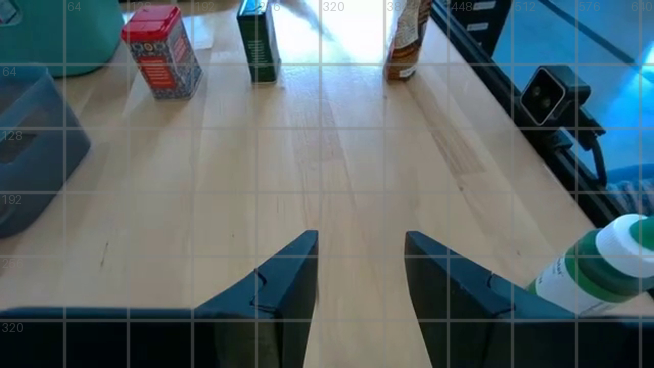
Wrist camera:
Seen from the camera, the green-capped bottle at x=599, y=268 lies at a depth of 0.164 metres.
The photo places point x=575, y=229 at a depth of 0.267 metres.
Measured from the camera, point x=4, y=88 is 0.300 metres away.
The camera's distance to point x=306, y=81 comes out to 0.405 metres.
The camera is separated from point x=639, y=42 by 1.957 metres.
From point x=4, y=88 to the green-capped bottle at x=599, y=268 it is 0.472 metres.
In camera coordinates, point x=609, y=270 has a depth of 0.161 metres.
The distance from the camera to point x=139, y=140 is 0.346 metres.
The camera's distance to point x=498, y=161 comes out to 0.315 metres.
